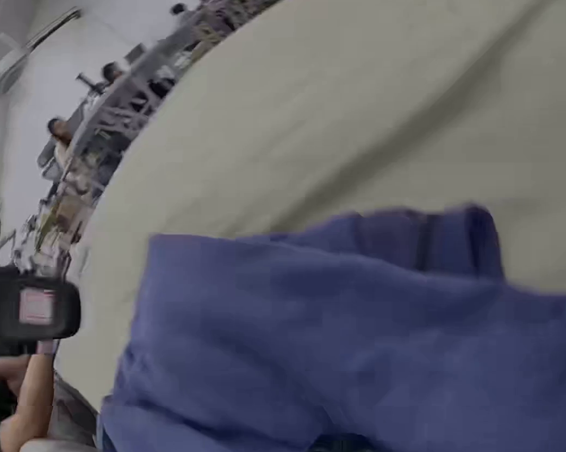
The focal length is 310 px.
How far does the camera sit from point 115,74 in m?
2.825

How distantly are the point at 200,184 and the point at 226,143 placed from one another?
0.060m

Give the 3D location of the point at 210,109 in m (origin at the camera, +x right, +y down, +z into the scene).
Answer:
(-0.134, -0.215, 0.543)

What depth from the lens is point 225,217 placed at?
267 millimetres

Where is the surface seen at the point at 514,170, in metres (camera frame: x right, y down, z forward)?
(0.108, -0.033, 0.121)

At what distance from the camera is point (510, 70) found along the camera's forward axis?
0.513 feet

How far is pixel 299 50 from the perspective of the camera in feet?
1.405

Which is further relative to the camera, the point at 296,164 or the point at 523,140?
the point at 296,164

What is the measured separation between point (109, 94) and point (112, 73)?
6.981 feet

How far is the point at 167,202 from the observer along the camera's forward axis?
1.354ft

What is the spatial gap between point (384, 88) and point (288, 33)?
442 millimetres

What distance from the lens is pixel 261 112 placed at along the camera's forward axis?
35.9 cm

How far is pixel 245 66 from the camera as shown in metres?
0.589

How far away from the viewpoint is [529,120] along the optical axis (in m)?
0.129

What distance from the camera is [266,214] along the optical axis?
22.5 cm

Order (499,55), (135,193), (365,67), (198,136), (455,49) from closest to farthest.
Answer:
1. (499,55)
2. (455,49)
3. (365,67)
4. (198,136)
5. (135,193)

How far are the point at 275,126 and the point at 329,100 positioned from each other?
62mm

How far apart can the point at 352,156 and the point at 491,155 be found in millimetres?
87

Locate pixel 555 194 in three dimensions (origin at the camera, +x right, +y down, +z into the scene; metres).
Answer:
(0.118, -0.023, 0.102)

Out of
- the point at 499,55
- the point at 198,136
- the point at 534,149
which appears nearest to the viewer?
the point at 534,149

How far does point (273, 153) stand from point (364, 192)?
0.405 ft

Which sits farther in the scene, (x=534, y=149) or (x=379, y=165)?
(x=379, y=165)

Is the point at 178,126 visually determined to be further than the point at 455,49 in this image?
Yes
